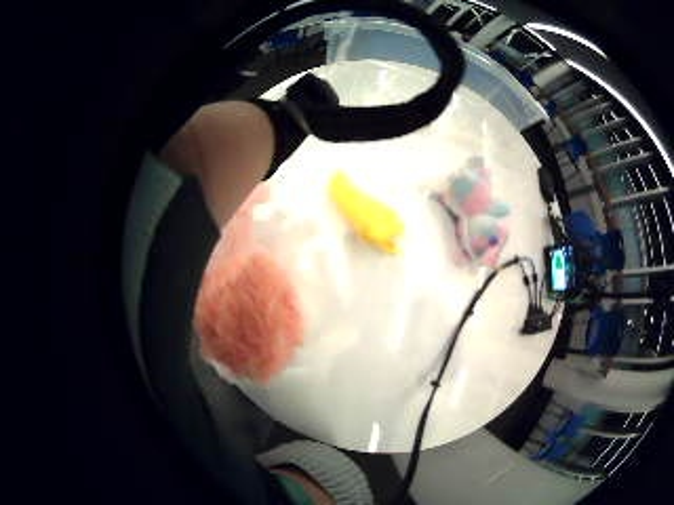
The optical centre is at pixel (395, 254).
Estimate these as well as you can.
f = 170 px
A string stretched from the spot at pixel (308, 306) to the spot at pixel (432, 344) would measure 16.9 cm.
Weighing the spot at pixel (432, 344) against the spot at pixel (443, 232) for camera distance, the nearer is the spot at pixel (432, 344).
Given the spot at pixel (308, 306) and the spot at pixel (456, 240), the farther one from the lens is the spot at pixel (456, 240).
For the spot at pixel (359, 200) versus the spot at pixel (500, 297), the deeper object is the spot at pixel (500, 297).
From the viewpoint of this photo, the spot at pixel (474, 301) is 24.6 cm away.
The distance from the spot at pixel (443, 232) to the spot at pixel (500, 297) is 17.4 cm.
